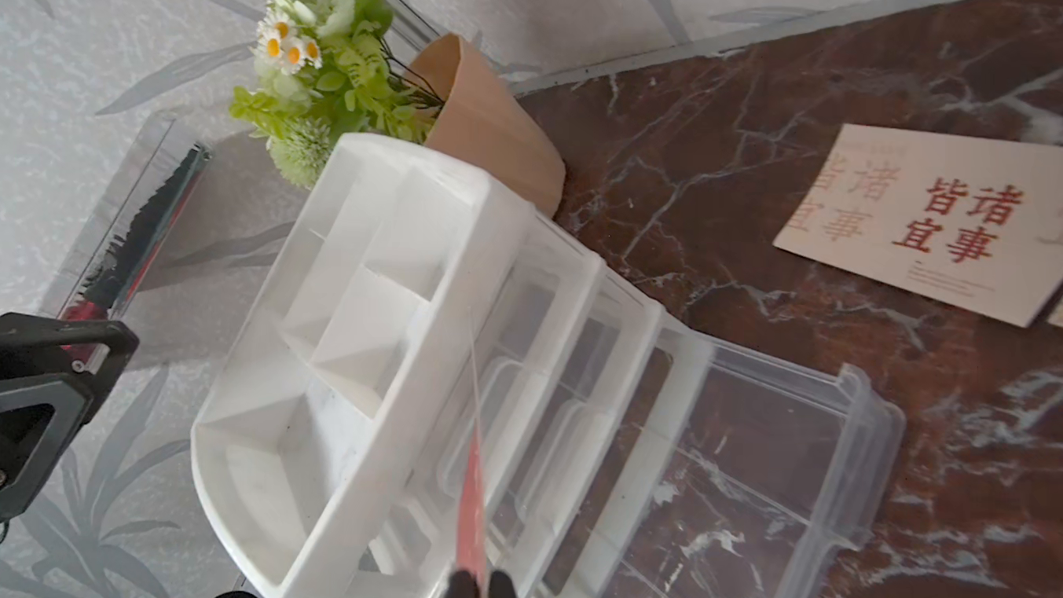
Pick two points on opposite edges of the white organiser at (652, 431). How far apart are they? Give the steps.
True size ≈ 39.2 cm
Opposite edges: (244, 326), (819, 588)
Size in the image = √((819 - 244)² + (588 - 326)²) = 632 px
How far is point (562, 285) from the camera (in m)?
0.32
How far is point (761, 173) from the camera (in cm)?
42.3
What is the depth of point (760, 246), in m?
0.40
